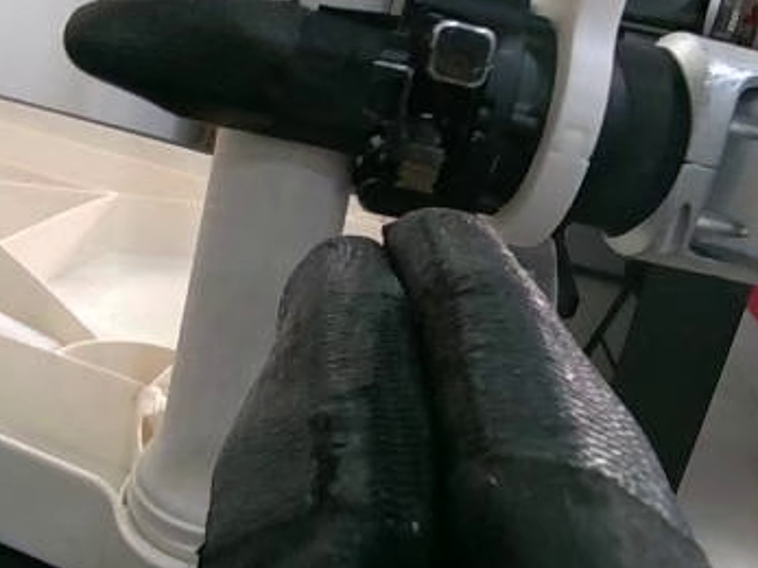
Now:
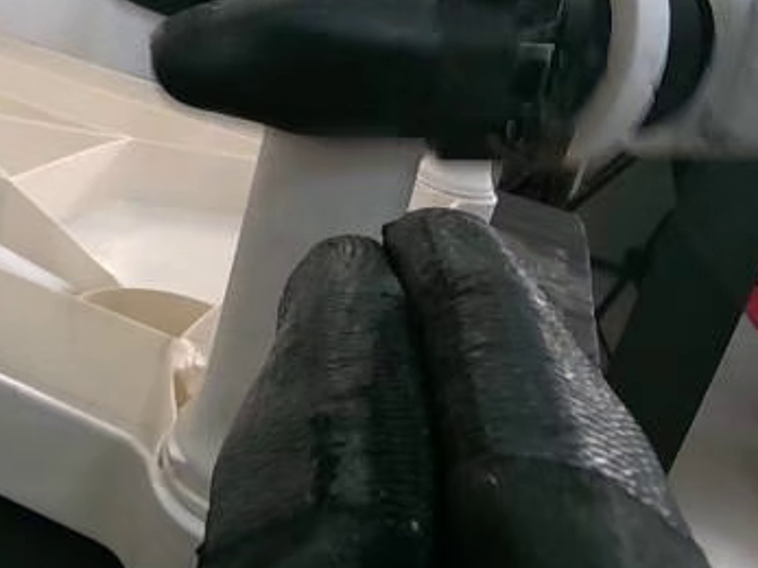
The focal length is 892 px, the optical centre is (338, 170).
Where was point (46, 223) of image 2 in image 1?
[38, 285]
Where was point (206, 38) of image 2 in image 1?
moved
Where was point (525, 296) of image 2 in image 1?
on the gripper
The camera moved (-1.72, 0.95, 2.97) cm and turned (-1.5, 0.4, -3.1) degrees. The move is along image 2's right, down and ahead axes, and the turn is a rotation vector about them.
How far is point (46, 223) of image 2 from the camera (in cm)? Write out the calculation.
Same point in image 1: (38, 285)
Lens distortion: small
Without the rotation = (38, 285) rotated by (1.5, -0.4, 3.1) degrees = (27, 245)
Parallax in y = 245 - 223 = 22 px
Pixels from centre = 245 - 170 = 75 px
Depth = (focal length · move down - pixels from centre · move ahead) / parallax = (892 · 0.95 - 75 · 2.97) / 22 = (847.4 - 222.75) / 22 = 624.65 / 22 = 28.4 cm
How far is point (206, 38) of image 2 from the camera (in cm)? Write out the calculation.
Same point in image 1: it moved, so can't triangulate
Depth by eye ≈ 16.3 cm
